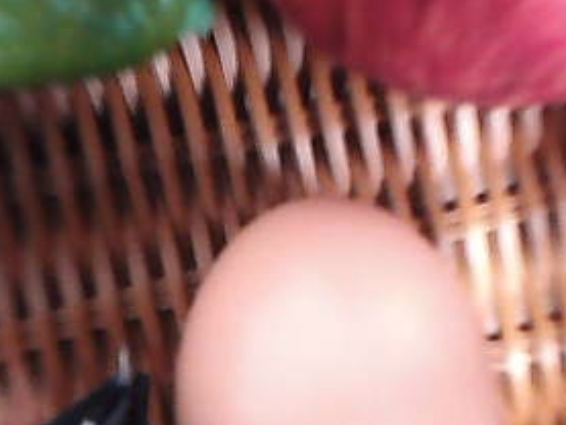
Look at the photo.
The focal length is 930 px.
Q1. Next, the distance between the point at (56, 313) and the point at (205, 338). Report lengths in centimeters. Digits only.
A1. 4.0

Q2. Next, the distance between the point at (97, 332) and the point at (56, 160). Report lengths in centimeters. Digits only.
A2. 2.8

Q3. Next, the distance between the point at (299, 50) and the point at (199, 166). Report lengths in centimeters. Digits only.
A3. 2.4

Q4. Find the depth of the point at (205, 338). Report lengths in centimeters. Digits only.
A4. 12.1

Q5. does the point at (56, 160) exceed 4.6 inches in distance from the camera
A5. yep

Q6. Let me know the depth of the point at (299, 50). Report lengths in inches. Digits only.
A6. 5.8

